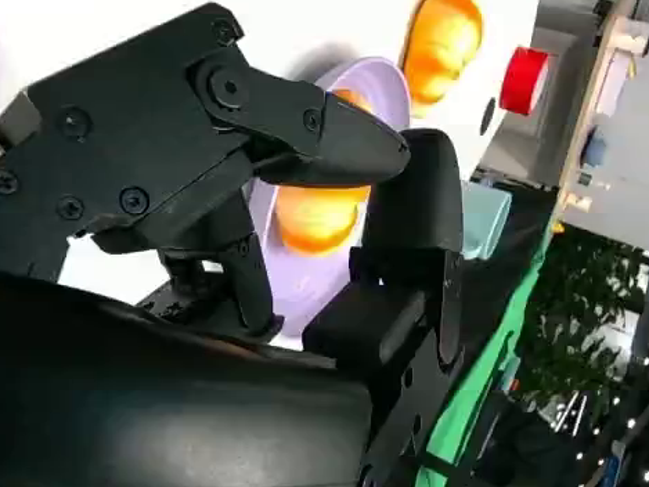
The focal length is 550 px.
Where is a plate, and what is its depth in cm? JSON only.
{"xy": [368, 80], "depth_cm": 36.1}
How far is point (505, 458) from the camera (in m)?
3.390
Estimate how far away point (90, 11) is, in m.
0.177
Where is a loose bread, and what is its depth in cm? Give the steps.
Location: (439, 32)
Endpoints: (407, 40), (475, 55)
Size in pixels = √((475 − 407)² + (55 − 40)²) = 70 px
True size ≈ 5.8 cm
Distance from the camera = focal length × true size ÷ size in pixels = 550 × 5.8 ÷ 70 = 45.6 cm
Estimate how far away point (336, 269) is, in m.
0.432
